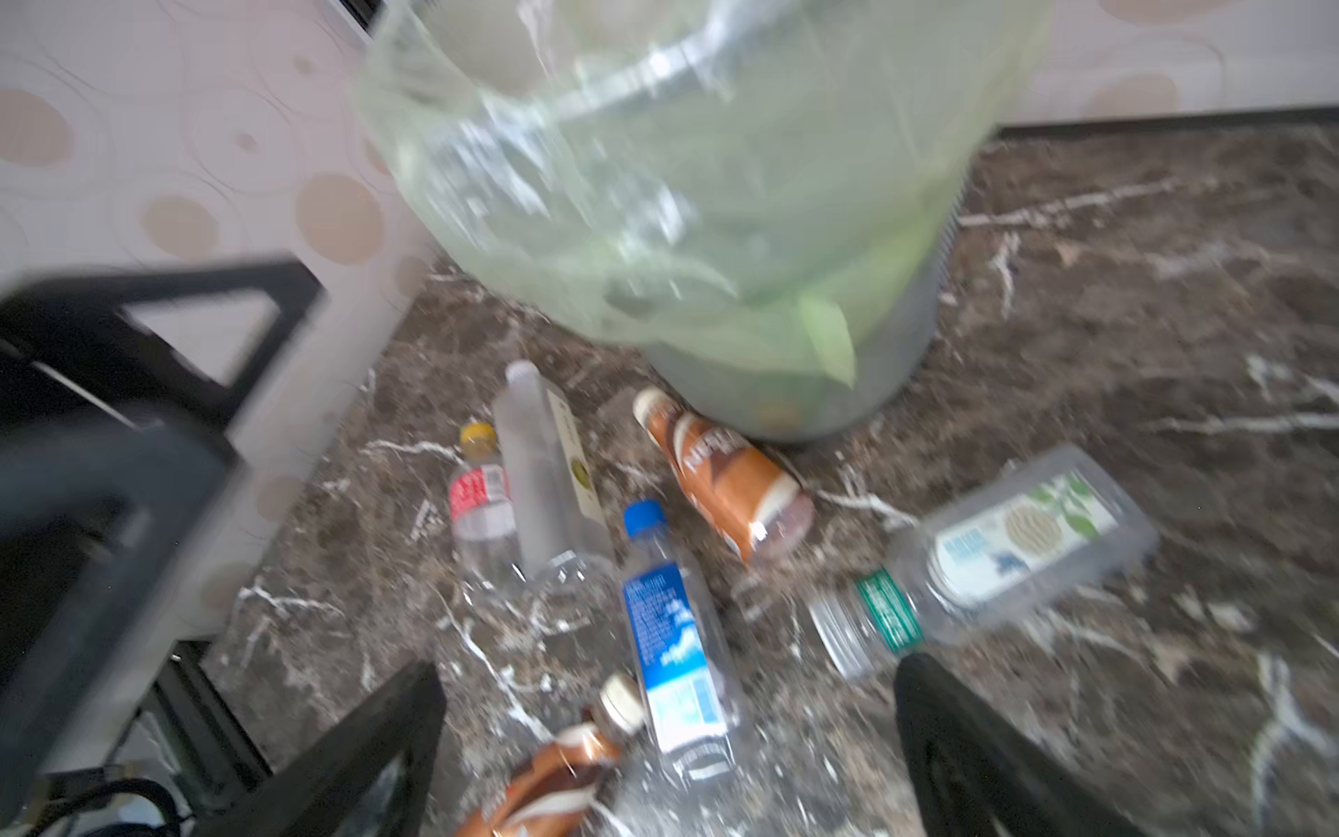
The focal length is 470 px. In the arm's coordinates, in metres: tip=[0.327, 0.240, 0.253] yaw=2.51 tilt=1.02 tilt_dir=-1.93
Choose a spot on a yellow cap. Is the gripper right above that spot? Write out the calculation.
Yellow cap: pixel (476, 431)
Spot straight below the gripper: (818, 680)
Error right in the image ≈ -0.275 m
Error up in the image ≈ 0.194 m
Image right, in the arm's axes = (cos(yaw), sin(yaw)) = (cos(2.51), sin(2.51)) = (-0.807, 0.590)
Image up, in the arm's axes = (-sin(yaw), cos(yaw)) = (-0.590, -0.807)
Move = error right * image right + error up * image up = -0.275 * (-0.807, 0.590) + 0.194 * (-0.590, -0.807) = (0.107, -0.319) m
Goal = tip + move = (0.327, 0.240) + (0.107, -0.319) = (0.434, -0.079) m
Distance to move = sqrt(0.107^2 + (-0.319)^2) = 0.336 m
Lined up (within 0.02 m)? 0.336 >= 0.02, so no
